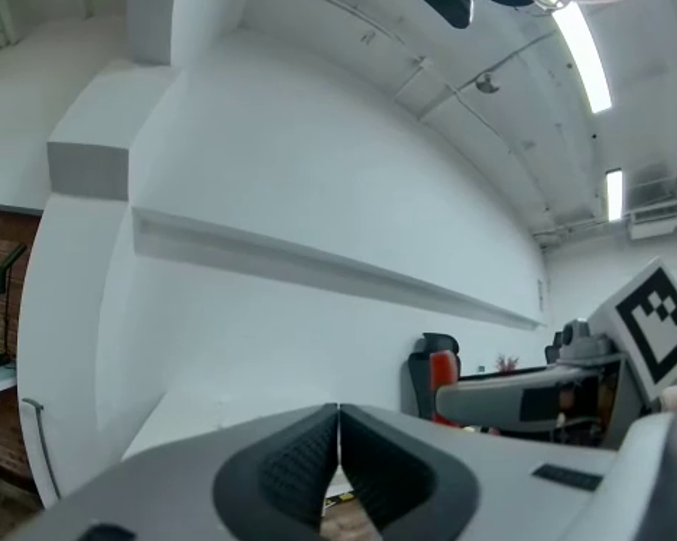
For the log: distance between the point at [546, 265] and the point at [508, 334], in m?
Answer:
2.72 metres.
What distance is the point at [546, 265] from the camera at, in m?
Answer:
3.58 metres.
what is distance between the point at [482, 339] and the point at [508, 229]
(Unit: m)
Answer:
1.65 metres.
